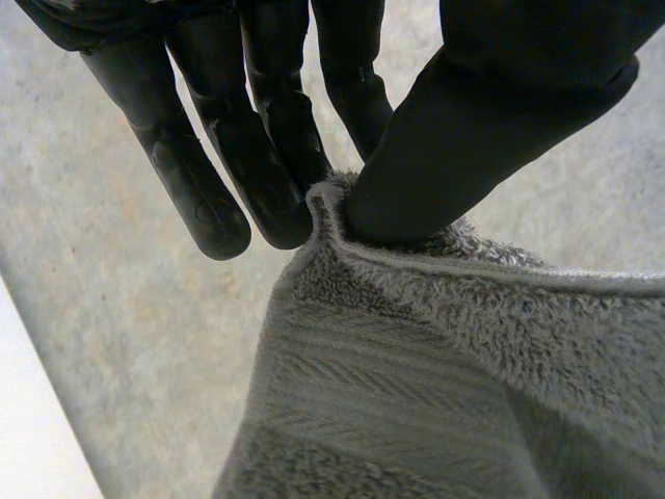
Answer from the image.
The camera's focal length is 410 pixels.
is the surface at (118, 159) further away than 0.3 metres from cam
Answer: Yes.
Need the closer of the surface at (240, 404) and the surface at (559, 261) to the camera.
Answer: It's the surface at (240, 404).
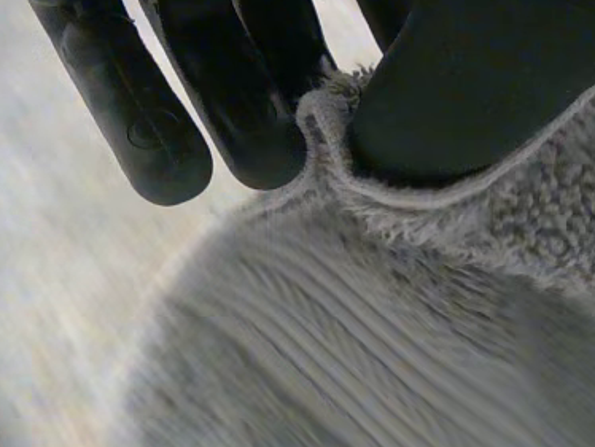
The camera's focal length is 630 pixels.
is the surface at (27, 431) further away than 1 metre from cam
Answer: No.
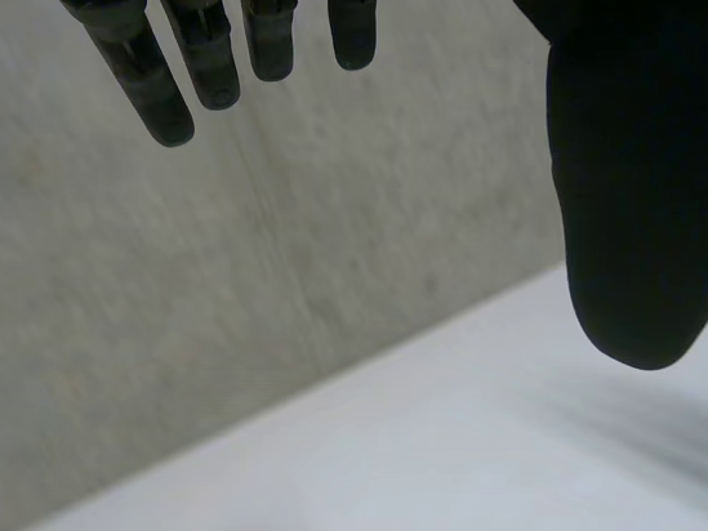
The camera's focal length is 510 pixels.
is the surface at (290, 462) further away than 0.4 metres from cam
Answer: Yes.
